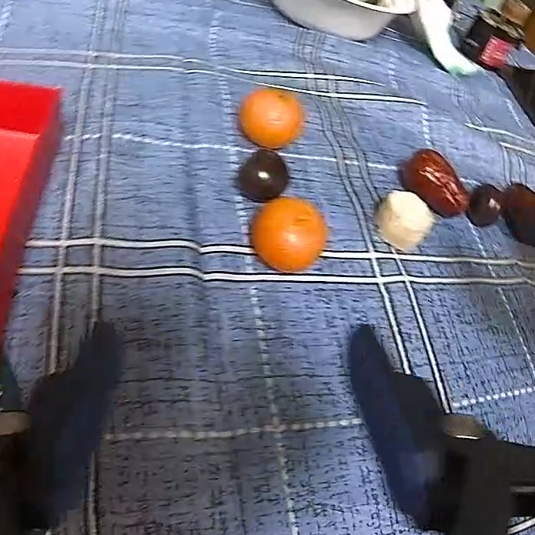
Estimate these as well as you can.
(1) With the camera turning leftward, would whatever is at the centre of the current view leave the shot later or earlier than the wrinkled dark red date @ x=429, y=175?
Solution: Later.
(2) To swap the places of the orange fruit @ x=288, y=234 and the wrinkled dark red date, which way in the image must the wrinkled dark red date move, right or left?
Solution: Left.
